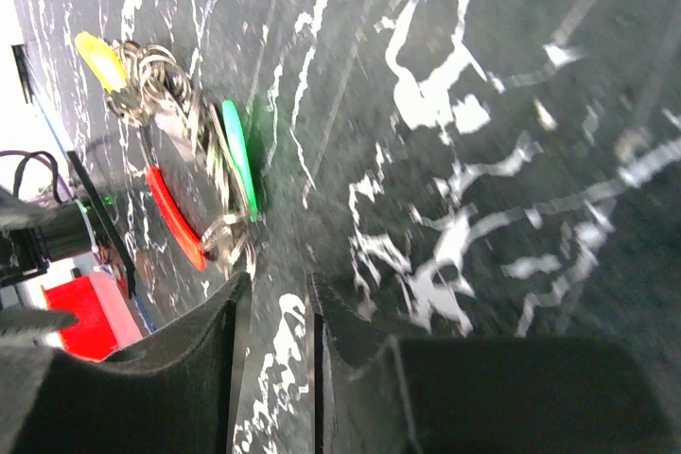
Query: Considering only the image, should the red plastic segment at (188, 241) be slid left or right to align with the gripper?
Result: right
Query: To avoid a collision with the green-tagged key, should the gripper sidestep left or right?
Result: right
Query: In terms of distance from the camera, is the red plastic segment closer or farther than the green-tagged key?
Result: farther
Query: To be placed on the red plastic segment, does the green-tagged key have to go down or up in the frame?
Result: down
